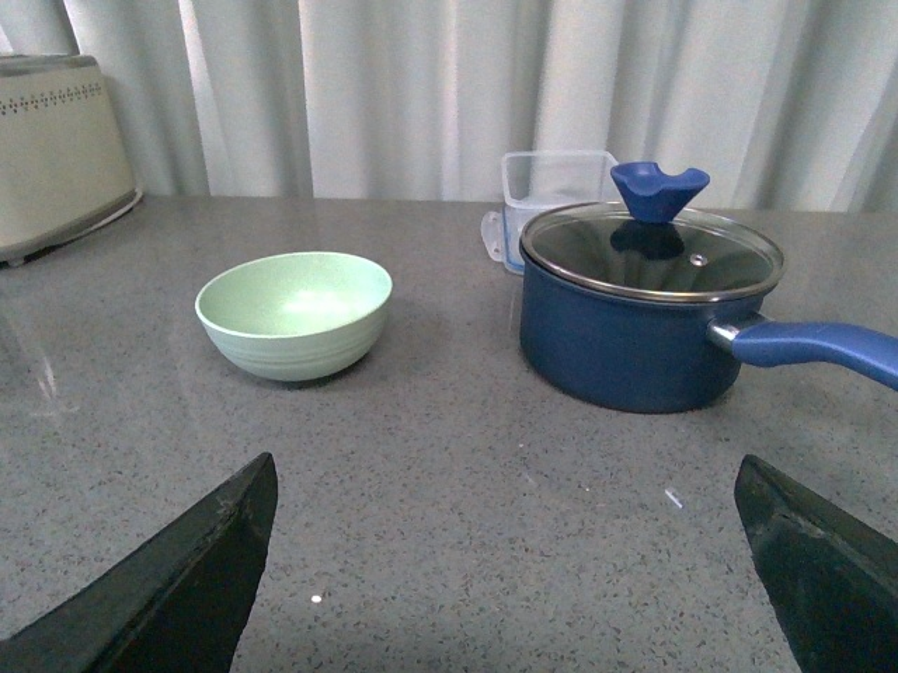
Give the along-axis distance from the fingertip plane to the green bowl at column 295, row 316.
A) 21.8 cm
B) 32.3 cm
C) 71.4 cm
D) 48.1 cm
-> B
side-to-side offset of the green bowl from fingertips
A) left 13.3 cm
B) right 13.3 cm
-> A
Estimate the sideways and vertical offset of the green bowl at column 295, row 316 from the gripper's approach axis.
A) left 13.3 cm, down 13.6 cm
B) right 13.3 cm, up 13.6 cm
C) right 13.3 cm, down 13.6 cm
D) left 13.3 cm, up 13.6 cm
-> A
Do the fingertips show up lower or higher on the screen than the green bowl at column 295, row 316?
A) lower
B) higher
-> A
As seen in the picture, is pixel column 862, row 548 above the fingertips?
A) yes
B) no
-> B
